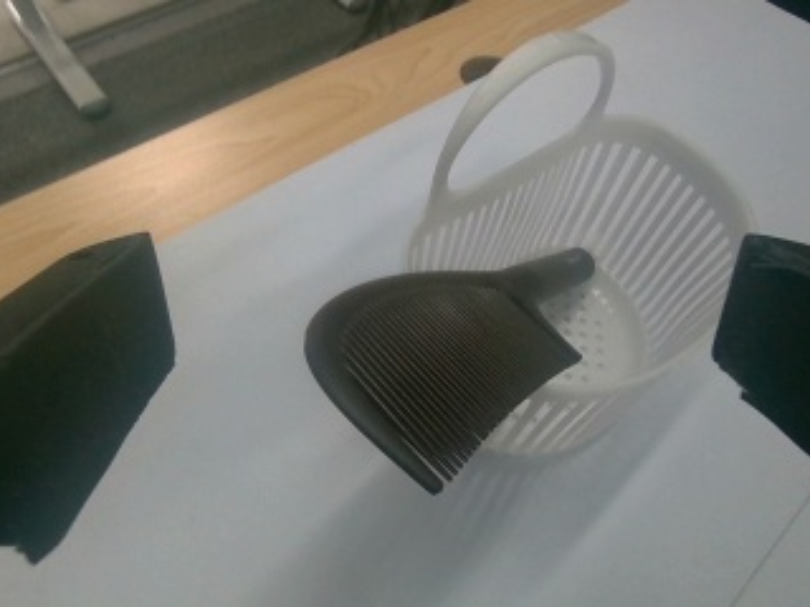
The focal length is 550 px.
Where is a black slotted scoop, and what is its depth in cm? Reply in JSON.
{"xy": [441, 362], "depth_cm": 13.6}
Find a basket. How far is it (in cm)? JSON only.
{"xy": [682, 178], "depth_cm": 22.9}
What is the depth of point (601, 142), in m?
0.235
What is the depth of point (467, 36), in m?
0.444
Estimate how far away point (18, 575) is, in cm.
20.7
